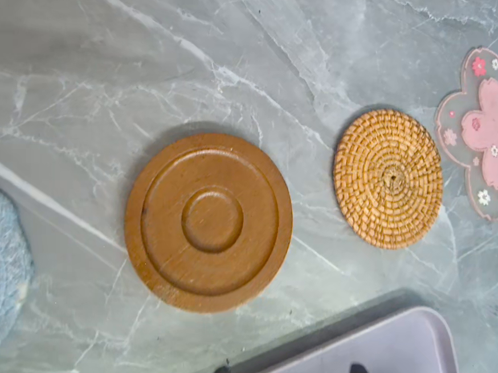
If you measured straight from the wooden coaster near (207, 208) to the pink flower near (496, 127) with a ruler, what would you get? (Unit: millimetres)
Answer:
287 mm
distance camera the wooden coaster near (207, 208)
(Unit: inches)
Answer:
10.0 in
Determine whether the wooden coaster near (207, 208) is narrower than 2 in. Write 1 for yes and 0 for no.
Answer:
0
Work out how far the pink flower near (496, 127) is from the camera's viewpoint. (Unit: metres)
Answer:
0.372 m
